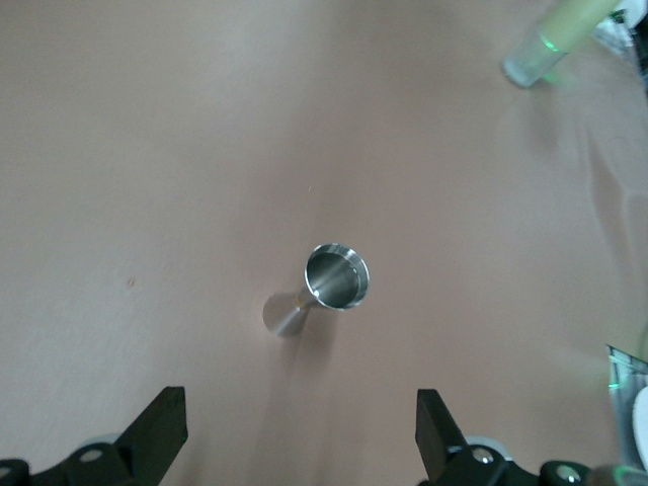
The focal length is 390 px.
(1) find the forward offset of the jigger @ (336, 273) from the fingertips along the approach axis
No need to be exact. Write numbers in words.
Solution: twelve centimetres
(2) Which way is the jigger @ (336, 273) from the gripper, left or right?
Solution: right
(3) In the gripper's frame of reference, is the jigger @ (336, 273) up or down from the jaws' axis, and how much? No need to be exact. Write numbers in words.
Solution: up three centimetres
